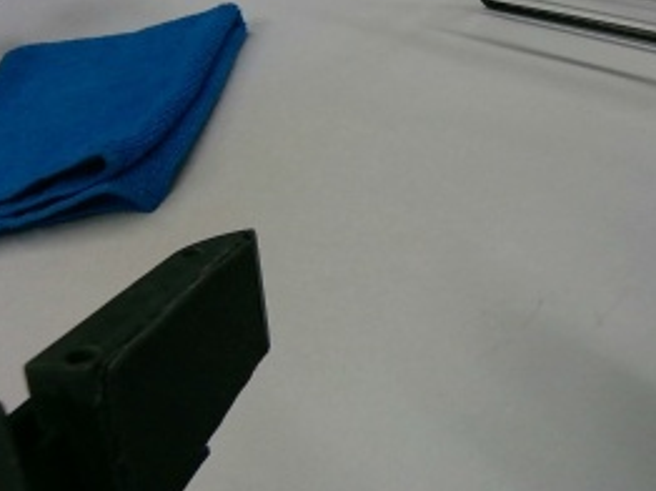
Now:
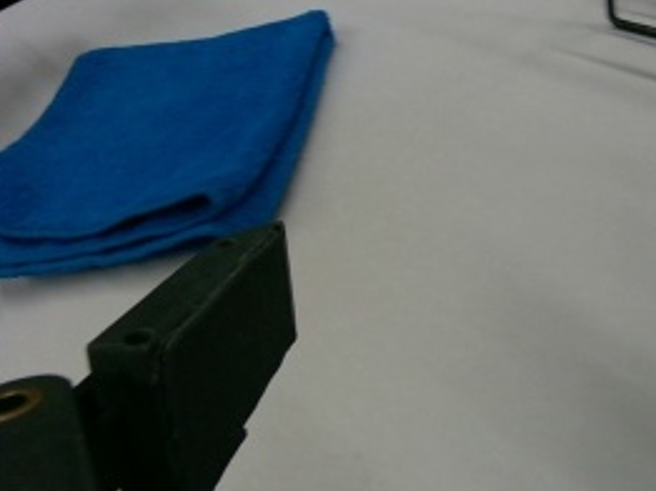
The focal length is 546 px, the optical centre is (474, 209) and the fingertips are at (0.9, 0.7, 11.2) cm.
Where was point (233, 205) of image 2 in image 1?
[129, 166]
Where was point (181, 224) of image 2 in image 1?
[82, 184]
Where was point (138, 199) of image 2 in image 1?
[46, 166]
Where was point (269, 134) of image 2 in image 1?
[169, 107]
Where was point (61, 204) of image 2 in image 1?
out of view
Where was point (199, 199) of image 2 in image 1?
[96, 160]
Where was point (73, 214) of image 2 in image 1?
out of view
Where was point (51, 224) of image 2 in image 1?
out of view
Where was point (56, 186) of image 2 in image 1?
out of view
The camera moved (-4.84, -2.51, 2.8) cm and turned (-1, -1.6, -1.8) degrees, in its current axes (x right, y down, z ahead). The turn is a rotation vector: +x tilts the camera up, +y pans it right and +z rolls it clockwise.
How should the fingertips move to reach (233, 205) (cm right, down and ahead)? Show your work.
In image 1: (129, 166)
Lens distortion: small
With the camera's turn undone = (129, 166) rotated by (1, 1.6, 1.8) degrees = (151, 147)
Parallax in x = 151 − 233 = -82 px
Pixels from centre = 151 − 474 = -323 px
Depth = (focal length × move right − pixels from centre × move ahead) / parallax = (546 × (-4.84) − (-323) × 2.8) / (-82) = (-2642.64 − (-904.4)) / (-82) = -1738.24 / (-82) = 21.2 cm
Right of the camera = (x − centre x) × depth / focal length = (233 − 474) × 21.2 / 546 = -9.4 cm
Down from the camera = (y − centre y) × depth / focal length = (205 − 209) × 21.2 / 546 = -0.2 cm
Offset = (right, down, depth) − fingertips = (-9.4, -0.2, 21.2) − (0.9, 0.7, 11.2) = (-10.3, -0.9, 10.0) cm
Would the fingertips close on that exact spot? no
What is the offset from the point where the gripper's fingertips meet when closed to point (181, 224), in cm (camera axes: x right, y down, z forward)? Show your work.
In image 1: (82, 184)
Lens distortion: small
With the camera's turn undone = (82, 184) rotated by (1, 1.6, 1.8) degrees = (105, 163)
Parallax in x = 105 − 181 = -76 px
Pixels from centre = 105 − 474 = -369 px
Depth = (focal length × move right − pixels from centre × move ahead) / parallax = (546 × (-4.84) − (-369) × 2.8) / (-76) = (-2642.64 − (-1033.2)) / (-76) = -1609.44 / (-76) = 21.2 cm
Right of the camera = (x − centre x) × depth / focal length = (181 − 474) × 21.2 / 546 = -11.4 cm
Down from the camera = (y − centre y) × depth / focal length = (224 − 209) × 21.2 / 546 = 0.6 cm
Offset = (right, down, depth) − fingertips = (-11.4, 0.6, 21.2) − (0.9, 0.7, 11.2) = (-12.3, -0.1, 10.0) cm
Would the fingertips close on that exact spot? no
